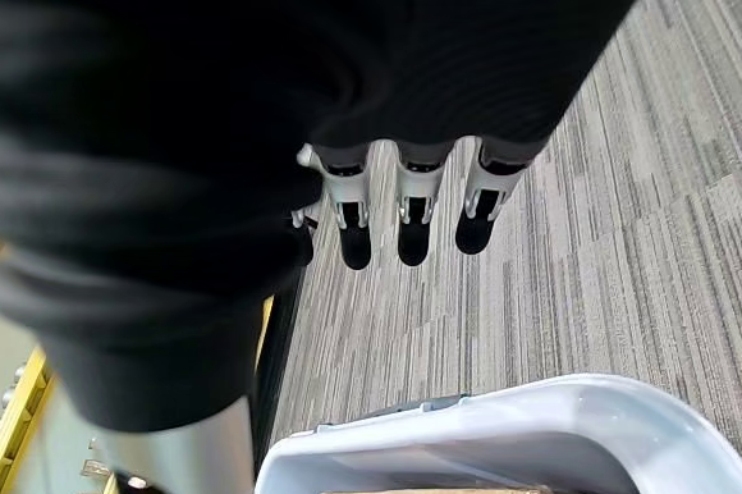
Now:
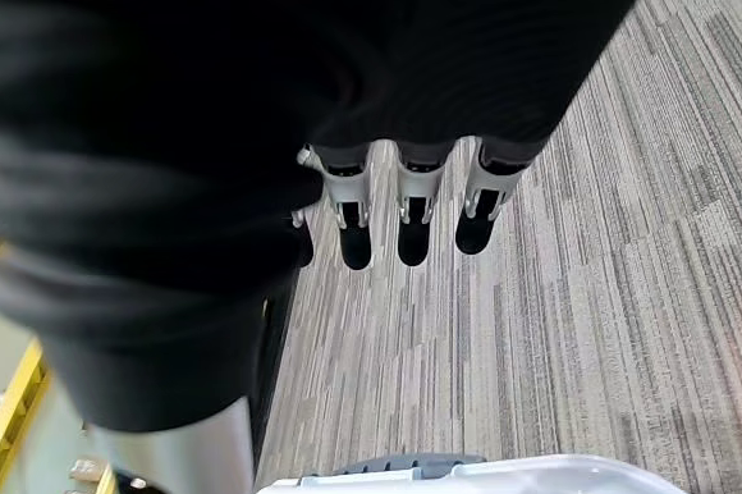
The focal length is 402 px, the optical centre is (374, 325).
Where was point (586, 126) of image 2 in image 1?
[600, 101]
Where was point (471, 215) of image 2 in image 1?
on the gripper
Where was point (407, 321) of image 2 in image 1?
[416, 300]
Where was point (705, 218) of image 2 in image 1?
[717, 192]
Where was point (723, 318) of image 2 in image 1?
[731, 291]
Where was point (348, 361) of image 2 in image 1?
[358, 339]
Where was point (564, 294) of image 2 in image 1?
[574, 270]
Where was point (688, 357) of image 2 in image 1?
[695, 330]
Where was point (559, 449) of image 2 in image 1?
hidden
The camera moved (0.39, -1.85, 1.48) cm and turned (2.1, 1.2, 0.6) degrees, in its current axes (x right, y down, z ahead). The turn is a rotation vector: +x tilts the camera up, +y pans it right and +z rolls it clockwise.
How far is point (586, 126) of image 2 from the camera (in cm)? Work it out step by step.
Match in image 1: (600, 101)
Lens distortion: small
With the camera's turn undone = (600, 101) rotated by (-2.1, -1.2, -0.6) degrees = (583, 120)
Disparity in y = 120 − 126 = -6 px, too small to triangulate
Depth ≈ 73.9 cm
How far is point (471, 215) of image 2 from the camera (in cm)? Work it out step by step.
Match in image 1: it moves with the camera, so can't triangulate
Depth ≈ 15.1 cm
